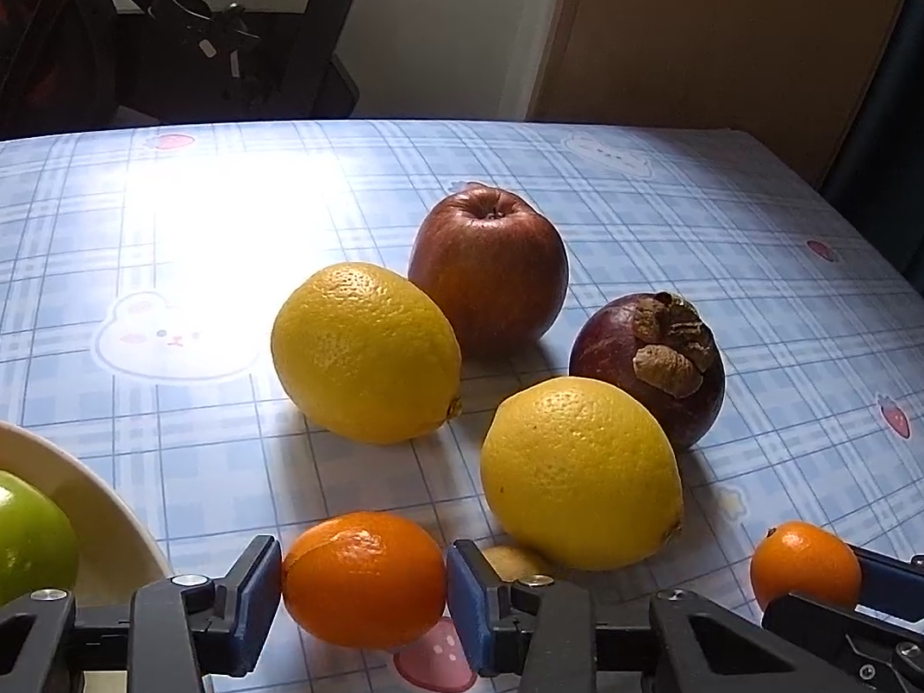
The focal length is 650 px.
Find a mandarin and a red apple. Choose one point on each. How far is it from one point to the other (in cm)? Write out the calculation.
Mandarin: pixel (364, 579), depth ~ 12.7 cm
Red apple: pixel (490, 269), depth ~ 20.4 cm
Offset in the image plane ~ 8.8 cm
Depth offset = 20.4 - 12.7 = 7.7 cm
Straight-line distance = sqrt(offset in the image plane**2 + depth offset**2) = sqrt(8.8**2 + 7.7**2) = 11.7 cm
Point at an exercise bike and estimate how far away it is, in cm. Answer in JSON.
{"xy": [167, 22], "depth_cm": 61.0}
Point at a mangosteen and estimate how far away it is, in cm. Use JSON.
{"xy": [650, 358], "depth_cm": 18.3}
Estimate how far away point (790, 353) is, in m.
0.27
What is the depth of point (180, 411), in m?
0.20
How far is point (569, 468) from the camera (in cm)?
15.9
